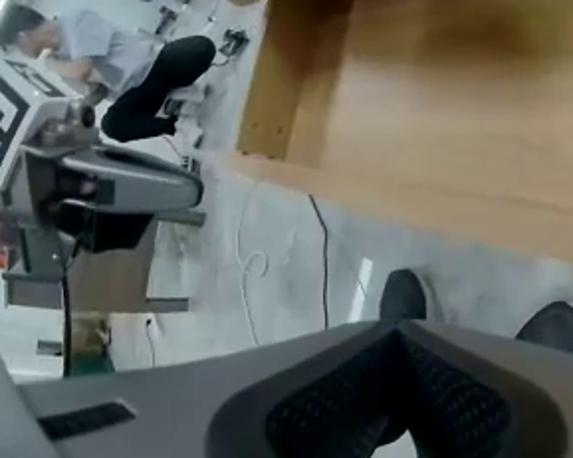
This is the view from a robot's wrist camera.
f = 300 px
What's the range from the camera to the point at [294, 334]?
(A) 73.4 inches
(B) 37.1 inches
(B) 37.1 inches
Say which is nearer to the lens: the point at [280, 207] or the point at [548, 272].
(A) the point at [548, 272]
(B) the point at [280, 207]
(A) the point at [548, 272]
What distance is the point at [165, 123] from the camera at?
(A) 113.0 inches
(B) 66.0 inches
(B) 66.0 inches
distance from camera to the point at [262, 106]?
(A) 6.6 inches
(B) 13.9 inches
(B) 13.9 inches
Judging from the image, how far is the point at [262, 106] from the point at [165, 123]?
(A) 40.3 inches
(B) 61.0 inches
(B) 61.0 inches
